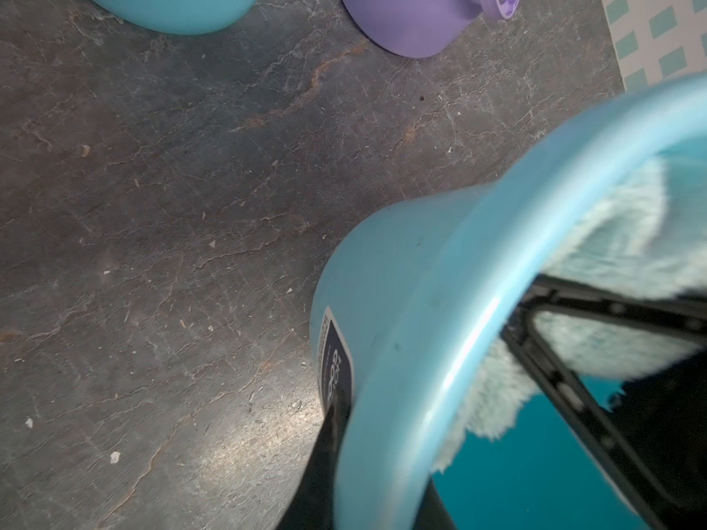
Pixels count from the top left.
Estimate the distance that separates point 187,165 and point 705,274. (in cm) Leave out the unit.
30.7
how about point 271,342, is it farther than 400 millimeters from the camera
No.
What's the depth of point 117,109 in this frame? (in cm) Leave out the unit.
24.6
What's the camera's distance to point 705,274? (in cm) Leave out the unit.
5.9
